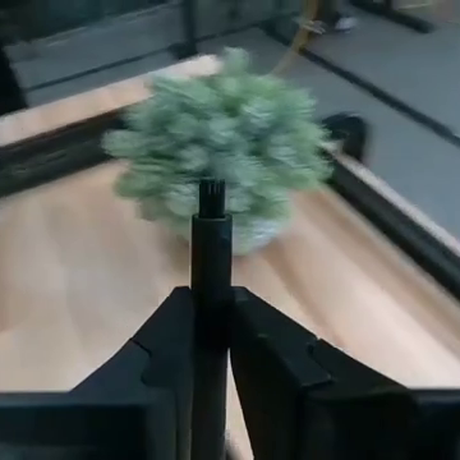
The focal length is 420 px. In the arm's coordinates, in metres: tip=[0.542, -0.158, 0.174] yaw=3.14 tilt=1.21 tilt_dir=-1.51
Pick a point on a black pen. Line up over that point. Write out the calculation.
Black pen: at (210, 243)
Going straight down, the gripper lands at: (216, 300)
Offset right in the picture ≈ 0.001 m
Offset up in the picture ≈ 0.003 m
Picture right, in the arm's axes = (cos(yaw), sin(yaw)) = (cos(3.14), sin(3.14)) = (-1.000, 0.002)
Picture up, in the arm's axes = (-sin(yaw), cos(yaw)) = (-0.002, -1.000)
Move = offset right · picture right + offset up · picture up = 0.001 · (-1.000, 0.002) + 0.003 · (-0.002, -1.000) = (-0.001, -0.003) m
Goal = tip + move = (0.542, -0.158) + (-0.001, -0.003) = (0.541, -0.161) m
Distance to move = √((-0.001)² + (-0.003)²) = 0.003 m
Lined up already (within 0.02 m)? 0.003 < 0.02, so yes
